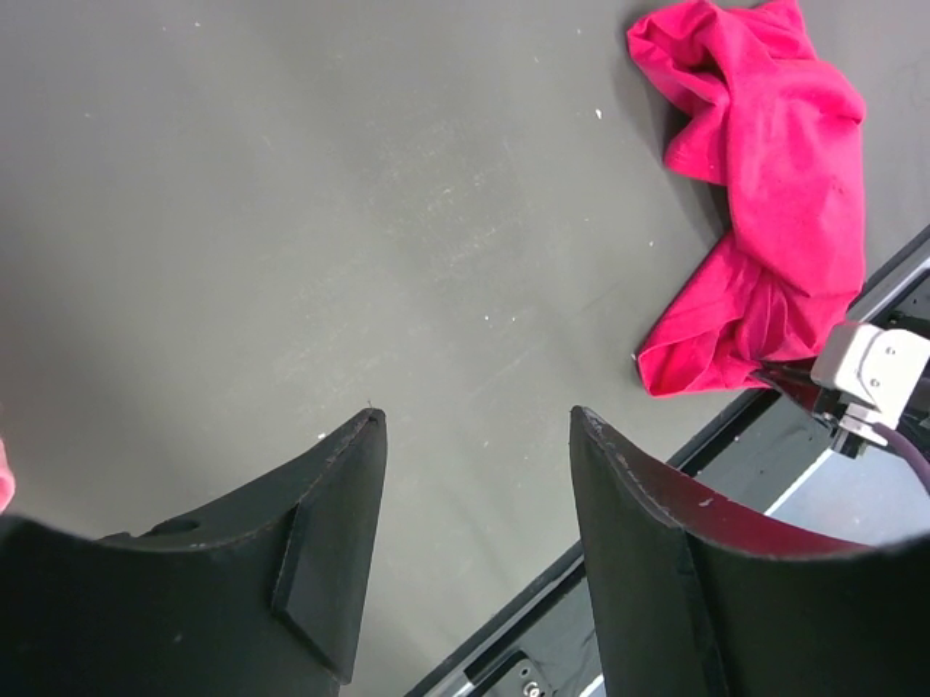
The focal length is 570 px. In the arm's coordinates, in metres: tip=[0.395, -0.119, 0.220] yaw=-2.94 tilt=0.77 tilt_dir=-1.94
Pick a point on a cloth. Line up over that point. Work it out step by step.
Cloth: at (773, 131)
Where the gripper would land: (318, 308)
Error right in the image ≈ 0.302 m
Error up in the image ≈ 0.105 m
Image right, in the arm's axes = (cos(yaw), sin(yaw)) = (cos(-2.94), sin(-2.94)) = (-0.980, -0.200)
Image up, in the arm's axes = (-sin(yaw), cos(yaw)) = (0.200, -0.980)
Move = error right * image right + error up * image up = 0.302 * (-0.980, -0.200) + 0.105 * (0.200, -0.980) = (-0.275, -0.163) m
Goal = tip + move = (0.395, -0.119) + (-0.275, -0.163) = (0.120, -0.282) m
Length of the move = sqrt((-0.275)^2 + (-0.163)^2) = 0.320 m
Already lined up (within 0.02 m)? 0.320 >= 0.02, so no
